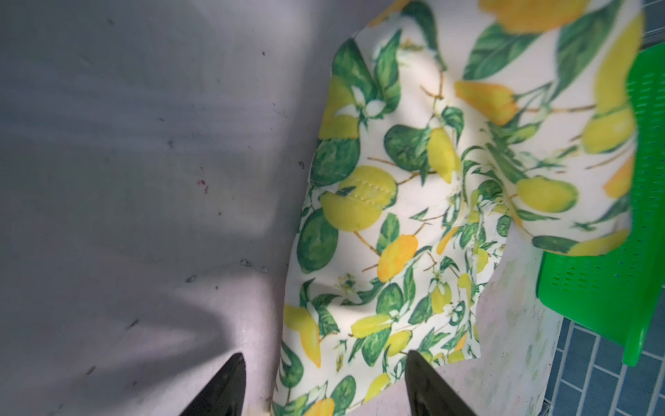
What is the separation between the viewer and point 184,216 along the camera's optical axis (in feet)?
0.28

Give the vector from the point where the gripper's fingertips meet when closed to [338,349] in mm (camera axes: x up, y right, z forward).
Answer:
(-2, 7, 11)

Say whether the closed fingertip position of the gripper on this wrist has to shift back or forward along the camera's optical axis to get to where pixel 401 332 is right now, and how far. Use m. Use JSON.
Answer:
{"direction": "forward", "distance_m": 0.032}

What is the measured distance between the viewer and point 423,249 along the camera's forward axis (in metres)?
0.11

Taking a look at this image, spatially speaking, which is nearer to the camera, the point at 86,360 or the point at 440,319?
the point at 86,360

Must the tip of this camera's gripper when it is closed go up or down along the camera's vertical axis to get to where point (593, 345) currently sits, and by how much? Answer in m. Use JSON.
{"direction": "down", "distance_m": 0.201}

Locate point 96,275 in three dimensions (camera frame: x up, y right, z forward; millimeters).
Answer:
(-15, -72, 74)

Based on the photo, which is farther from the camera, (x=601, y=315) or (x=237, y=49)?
(x=601, y=315)

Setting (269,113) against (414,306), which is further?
(414,306)

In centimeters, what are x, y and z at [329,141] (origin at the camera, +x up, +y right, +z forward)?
(2.9, 0.2, 8.8)

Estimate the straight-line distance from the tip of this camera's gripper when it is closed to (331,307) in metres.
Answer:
0.02

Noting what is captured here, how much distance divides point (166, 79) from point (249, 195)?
0.142 feet

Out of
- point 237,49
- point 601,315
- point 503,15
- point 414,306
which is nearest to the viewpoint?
point 503,15

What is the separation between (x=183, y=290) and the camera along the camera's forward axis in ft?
0.29

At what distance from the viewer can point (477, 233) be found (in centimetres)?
16.1

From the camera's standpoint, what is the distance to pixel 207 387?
72 mm

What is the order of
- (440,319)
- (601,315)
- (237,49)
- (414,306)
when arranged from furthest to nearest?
1. (601,315)
2. (440,319)
3. (414,306)
4. (237,49)

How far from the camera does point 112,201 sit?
0.07 metres

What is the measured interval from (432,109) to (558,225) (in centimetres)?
8.2

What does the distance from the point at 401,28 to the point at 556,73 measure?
0.150ft

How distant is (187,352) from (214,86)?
95mm

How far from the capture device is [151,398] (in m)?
0.09

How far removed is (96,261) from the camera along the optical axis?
0.07 metres

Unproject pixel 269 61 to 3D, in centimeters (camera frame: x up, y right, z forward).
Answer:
(5.8, -2.1, 9.0)

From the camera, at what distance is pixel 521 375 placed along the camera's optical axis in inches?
16.12

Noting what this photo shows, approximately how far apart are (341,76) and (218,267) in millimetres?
82

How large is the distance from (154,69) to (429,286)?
148 mm
